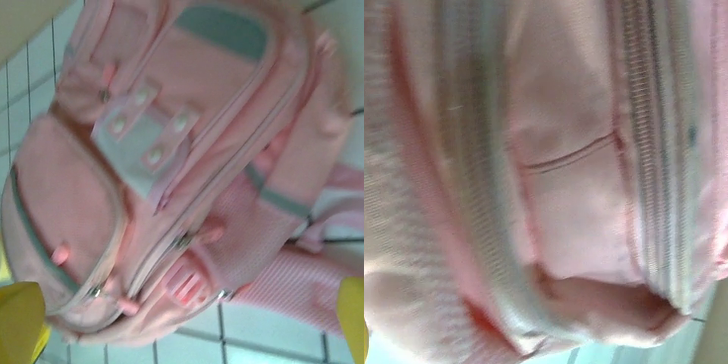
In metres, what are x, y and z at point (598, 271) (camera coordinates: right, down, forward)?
(0.020, 0.035, 0.151)

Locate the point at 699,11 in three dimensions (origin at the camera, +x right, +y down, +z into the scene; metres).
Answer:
(0.047, -0.052, 0.117)

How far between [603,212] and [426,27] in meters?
0.08

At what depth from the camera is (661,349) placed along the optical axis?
523 millimetres

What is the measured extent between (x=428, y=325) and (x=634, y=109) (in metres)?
0.09

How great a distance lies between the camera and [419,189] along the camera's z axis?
0.10 meters

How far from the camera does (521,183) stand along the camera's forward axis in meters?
0.12

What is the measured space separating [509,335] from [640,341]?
0.07m

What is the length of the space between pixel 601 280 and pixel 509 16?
105 mm

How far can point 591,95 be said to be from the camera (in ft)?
0.38

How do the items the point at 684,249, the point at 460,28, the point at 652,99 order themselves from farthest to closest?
the point at 684,249 > the point at 652,99 > the point at 460,28

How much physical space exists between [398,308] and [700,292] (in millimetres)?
135

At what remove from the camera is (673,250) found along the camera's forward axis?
14.7 centimetres

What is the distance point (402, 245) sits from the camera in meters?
0.10

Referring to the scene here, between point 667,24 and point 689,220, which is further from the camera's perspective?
point 689,220

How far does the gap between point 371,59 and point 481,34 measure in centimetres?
2.6

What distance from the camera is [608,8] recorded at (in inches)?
4.25

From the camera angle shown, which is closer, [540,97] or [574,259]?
[540,97]

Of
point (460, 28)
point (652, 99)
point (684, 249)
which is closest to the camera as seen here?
point (460, 28)

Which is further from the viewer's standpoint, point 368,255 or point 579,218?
point 579,218

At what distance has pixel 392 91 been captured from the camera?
95 millimetres

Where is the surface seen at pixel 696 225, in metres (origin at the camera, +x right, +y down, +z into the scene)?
(0.057, 0.016, 0.147)

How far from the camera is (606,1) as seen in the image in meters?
0.11
